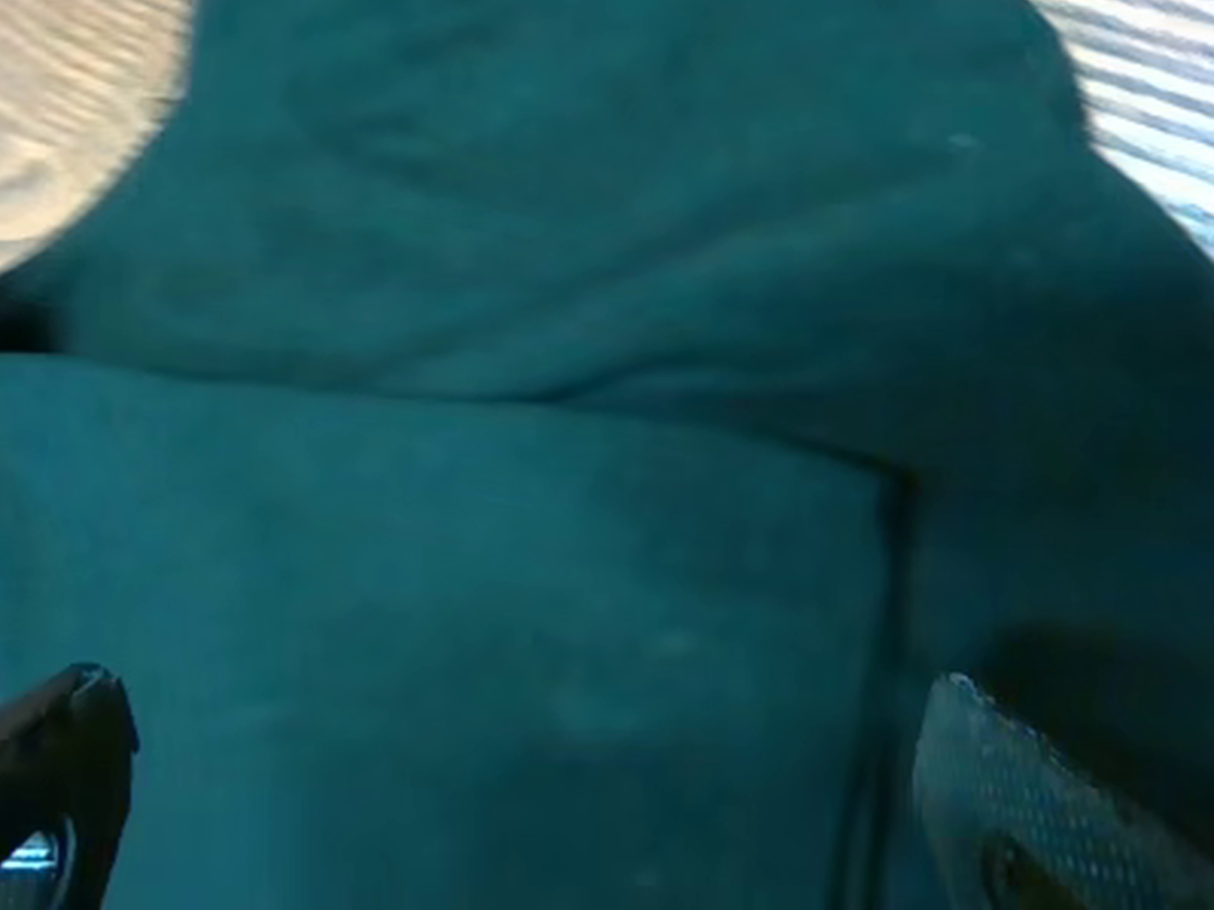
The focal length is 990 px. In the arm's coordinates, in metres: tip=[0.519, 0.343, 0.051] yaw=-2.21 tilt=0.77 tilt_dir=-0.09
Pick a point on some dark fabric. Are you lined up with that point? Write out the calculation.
Dark fabric: at (625, 381)
Going straight down, the gripper lands at: (701, 666)
Offset right in the image ~ -0.011 m
Offset up in the image ~ 0.044 m
Image right, in the arm's axes = (cos(yaw), sin(yaw)) = (cos(-2.21), sin(-2.21)) = (-0.597, -0.803)
Image up, in the arm's axes = (-sin(yaw), cos(yaw)) = (0.803, -0.597)
Move = offset right * image right + offset up * image up = -0.011 * (-0.597, -0.803) + 0.044 * (0.803, -0.597) = (0.042, -0.017) m
New position = tip + move = (0.519, 0.343) + (0.042, -0.017) = (0.561, 0.326) m
Distance to move = sqrt(0.042**2 + (-0.017)**2) = 0.045 m
Lined up (within 0.02 m)? 0.045 >= 0.02, so no
